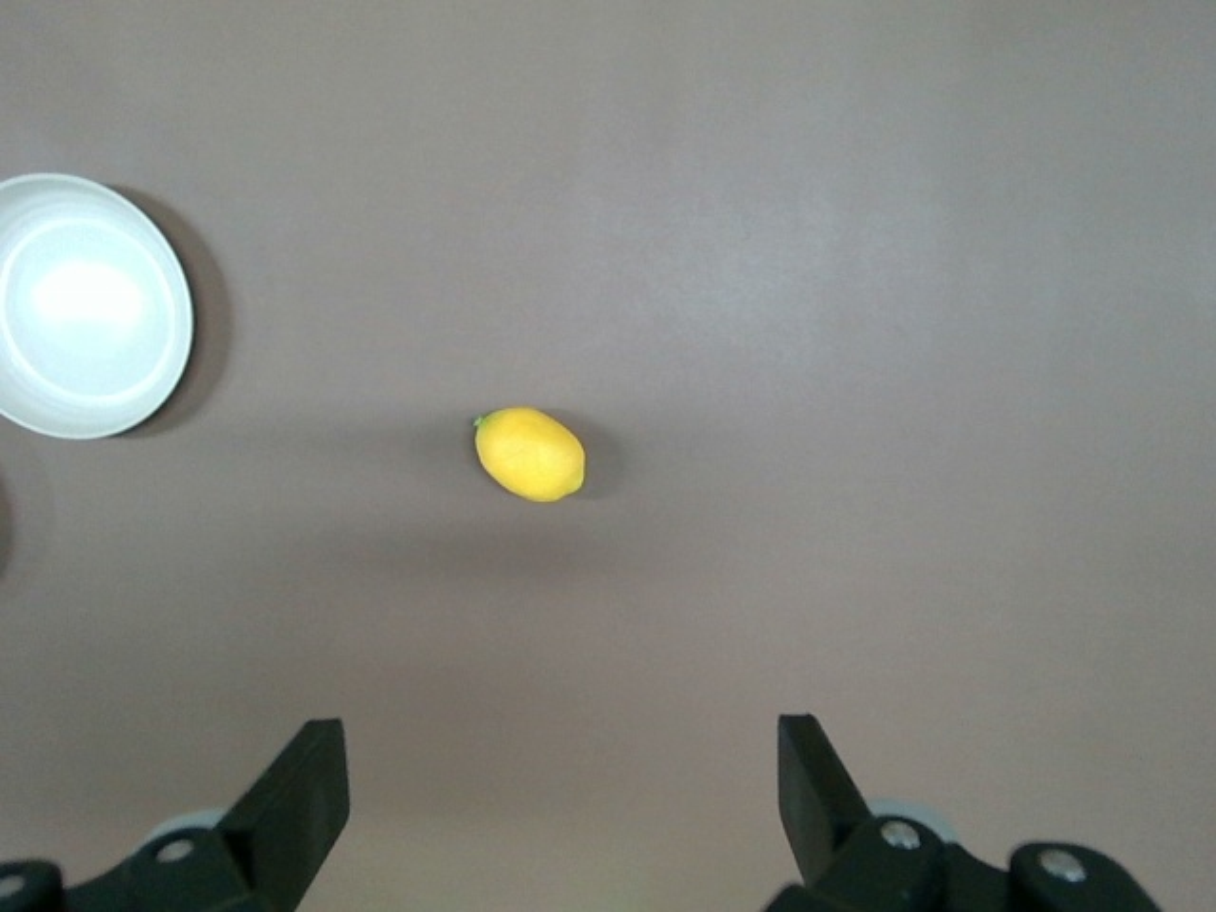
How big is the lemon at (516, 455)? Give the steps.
Real size: about 8.4 cm
Edge pixels: (475, 455), (586, 455)
Size in the image = 586 - 475 = 111 px
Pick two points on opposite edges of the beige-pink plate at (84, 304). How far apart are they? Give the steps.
Real size: about 19.4 cm
Edge pixels: (97, 183), (97, 437)
Size in the image = 437 - 183 = 254 px
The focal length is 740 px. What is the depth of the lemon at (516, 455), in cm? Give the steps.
Depth = focal length * real size / size in the image = 740 * 8.4 / 111 = 56.0 cm
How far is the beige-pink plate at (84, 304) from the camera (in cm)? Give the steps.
Depth = focal length * real size / size in the image = 740 * 19.4 / 254 = 56.5 cm
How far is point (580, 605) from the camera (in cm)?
61.0
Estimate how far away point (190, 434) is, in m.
0.598
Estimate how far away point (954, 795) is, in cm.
62.4
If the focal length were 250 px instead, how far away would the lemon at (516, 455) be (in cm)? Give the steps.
Depth = focal length * real size / size in the image = 250 * 8.4 / 111 = 18.9 cm
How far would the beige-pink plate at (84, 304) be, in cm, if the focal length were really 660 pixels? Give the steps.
Depth = focal length * real size / size in the image = 660 * 19.4 / 254 = 50.4 cm
